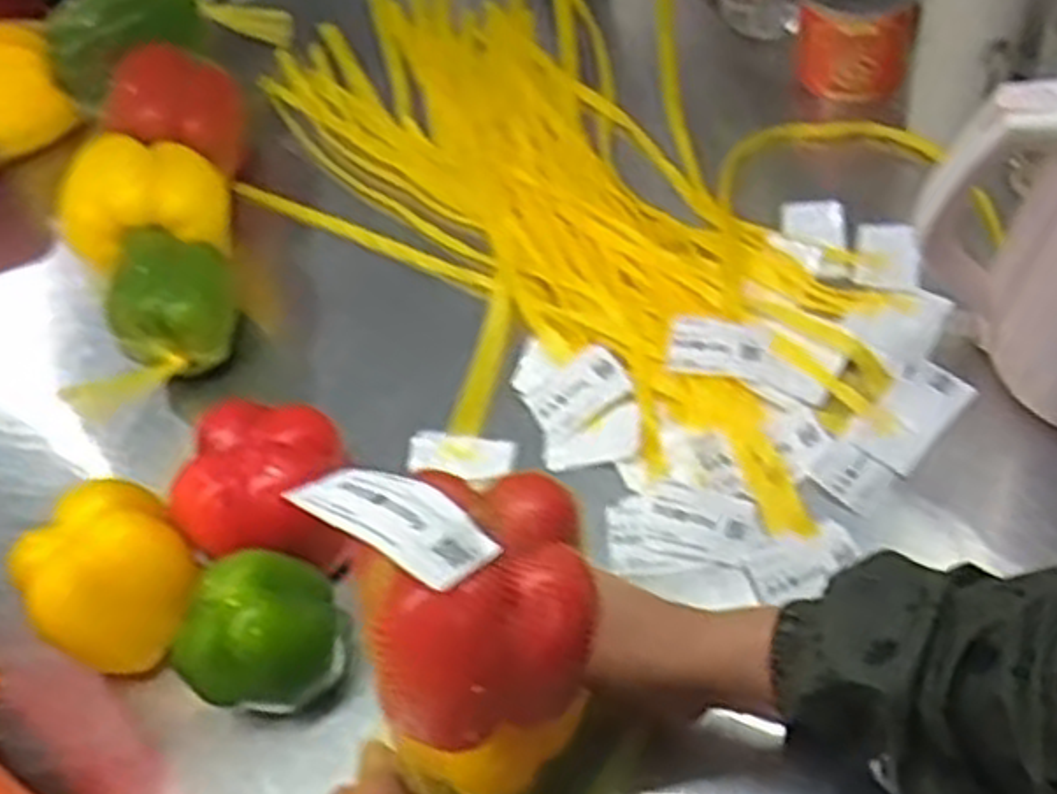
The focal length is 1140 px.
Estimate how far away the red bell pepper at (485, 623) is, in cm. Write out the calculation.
Endpoints: (473, 495), (473, 749)
True size ~ 9.3 cm
Apparent size = 749 - 495 = 254 px
Depth = focal length * true size / apparent size = 1140 * 9.3 / 254 = 41.7 cm
